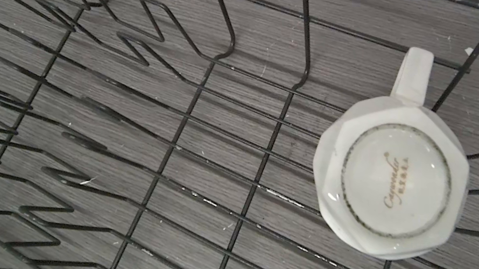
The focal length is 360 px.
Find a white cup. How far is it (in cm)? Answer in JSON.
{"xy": [392, 165], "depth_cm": 16.0}
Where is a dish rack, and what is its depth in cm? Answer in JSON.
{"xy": [54, 144], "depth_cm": 33.9}
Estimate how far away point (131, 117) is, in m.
0.335
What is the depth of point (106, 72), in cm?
35.3
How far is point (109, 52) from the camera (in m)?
0.359
